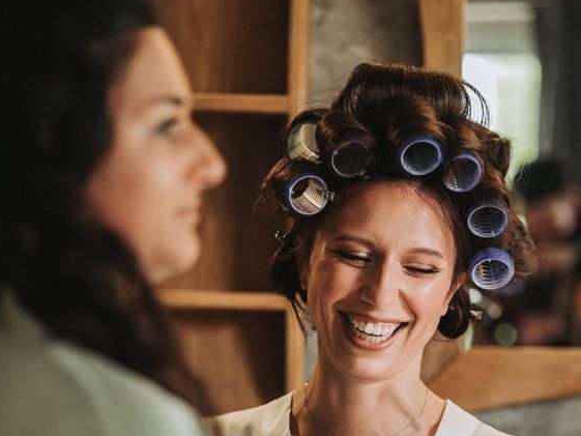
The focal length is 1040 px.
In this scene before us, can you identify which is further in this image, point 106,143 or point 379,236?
point 379,236

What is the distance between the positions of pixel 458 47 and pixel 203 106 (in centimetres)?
66

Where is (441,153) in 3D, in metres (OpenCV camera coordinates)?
(0.24, -0.10, 1.64)

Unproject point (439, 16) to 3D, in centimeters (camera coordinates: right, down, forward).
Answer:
(38, -52, 265)

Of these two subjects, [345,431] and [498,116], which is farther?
[498,116]

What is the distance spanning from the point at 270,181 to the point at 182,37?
1.05 metres

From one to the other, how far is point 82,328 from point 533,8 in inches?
132

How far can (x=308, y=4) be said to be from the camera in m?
2.73

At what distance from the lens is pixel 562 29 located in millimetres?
3799

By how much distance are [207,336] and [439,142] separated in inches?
50.2

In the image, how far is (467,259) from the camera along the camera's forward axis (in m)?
1.74

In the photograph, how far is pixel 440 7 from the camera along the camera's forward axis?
2.66m

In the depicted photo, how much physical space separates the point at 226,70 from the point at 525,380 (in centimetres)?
114

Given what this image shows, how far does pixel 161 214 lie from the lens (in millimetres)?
815

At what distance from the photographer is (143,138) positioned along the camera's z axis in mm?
805

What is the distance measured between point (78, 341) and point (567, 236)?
2830mm

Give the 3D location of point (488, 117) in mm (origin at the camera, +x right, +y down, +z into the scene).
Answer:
(345, -175, 1808)

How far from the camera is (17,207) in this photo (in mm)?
773

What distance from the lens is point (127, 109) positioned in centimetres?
80

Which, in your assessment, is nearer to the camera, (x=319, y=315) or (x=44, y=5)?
(x=44, y=5)

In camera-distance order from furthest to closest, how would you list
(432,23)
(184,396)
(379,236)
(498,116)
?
(498,116), (432,23), (379,236), (184,396)

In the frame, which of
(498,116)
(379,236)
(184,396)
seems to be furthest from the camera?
(498,116)

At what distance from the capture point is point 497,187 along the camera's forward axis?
5.54 ft
